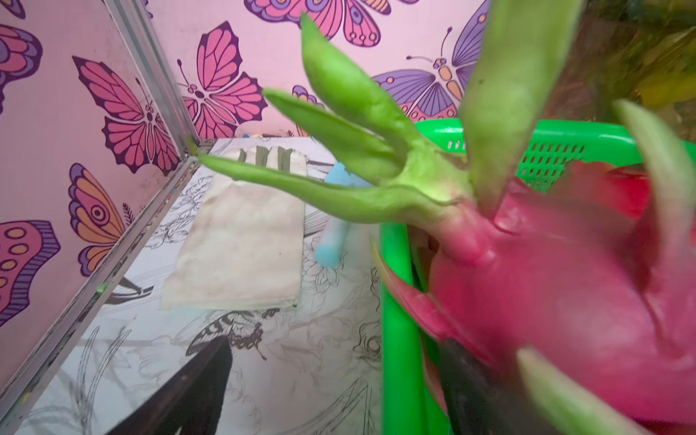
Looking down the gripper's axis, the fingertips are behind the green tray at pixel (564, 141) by 7.0 inches.
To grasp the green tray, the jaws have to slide right.
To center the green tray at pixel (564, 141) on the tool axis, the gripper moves 8.7 inches right and 1.6 inches up.
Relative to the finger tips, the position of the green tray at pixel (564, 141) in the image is higher.
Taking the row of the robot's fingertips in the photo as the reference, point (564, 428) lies below it.
